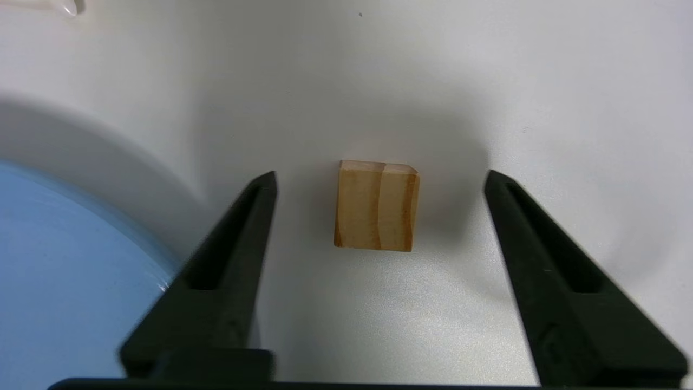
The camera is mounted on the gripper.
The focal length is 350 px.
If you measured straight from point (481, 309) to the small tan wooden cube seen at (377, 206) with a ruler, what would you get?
Approximately 7.2 centimeters.
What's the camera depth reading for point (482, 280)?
Approximately 14.0 centimeters.
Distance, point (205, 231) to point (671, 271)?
Roughly 18.6 centimeters.
